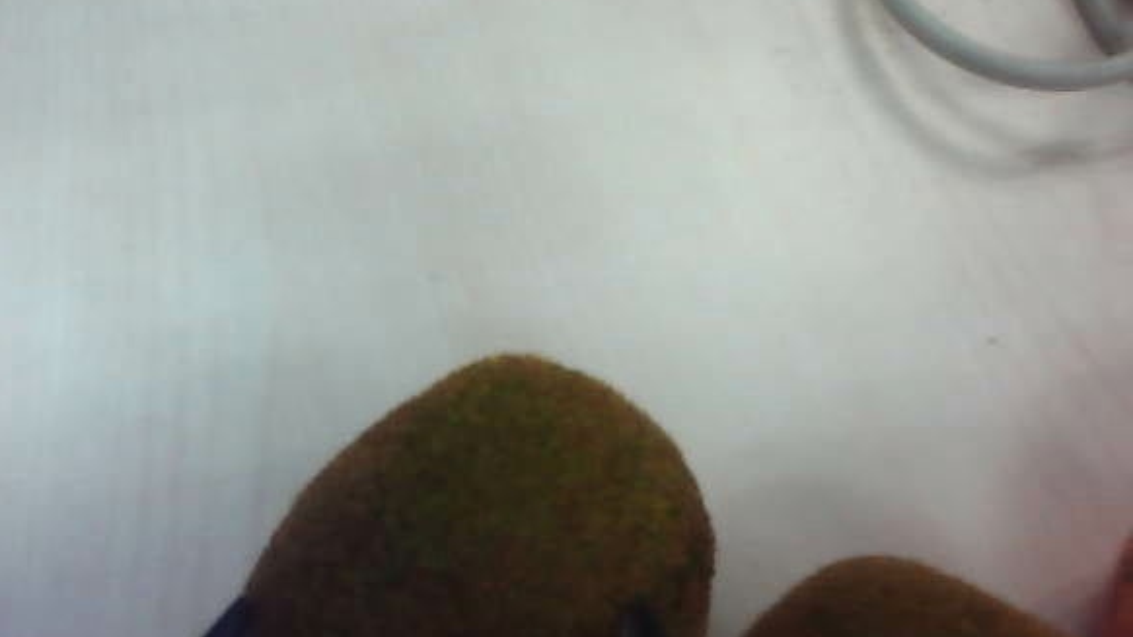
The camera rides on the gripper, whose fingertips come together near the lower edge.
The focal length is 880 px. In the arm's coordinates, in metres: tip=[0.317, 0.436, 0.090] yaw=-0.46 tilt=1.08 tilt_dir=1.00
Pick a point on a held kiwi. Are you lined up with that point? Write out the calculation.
Held kiwi: at (491, 544)
Spot straight below the gripper: (438, 612)
Offset right in the image ≈ 0.005 m
Offset up in the image ≈ 0.006 m
Image right, in the arm's axes = (cos(yaw), sin(yaw)) = (cos(-0.46), sin(-0.46)) = (0.896, -0.444)
Image up, in the arm's axes = (-sin(yaw), cos(yaw)) = (0.444, 0.896)
Move = offset right × image right + offset up × image up = 0.005 × (0.896, -0.444) + 0.006 × (0.444, 0.896) = (0.007, 0.003) m
New position = tip + move = (0.317, 0.436) + (0.007, 0.003) = (0.324, 0.439) m
Length of the move = √(0.007² + 0.003²) = 0.008 m
Lined up (within 0.02 m)? 0.008 < 0.02, so yes
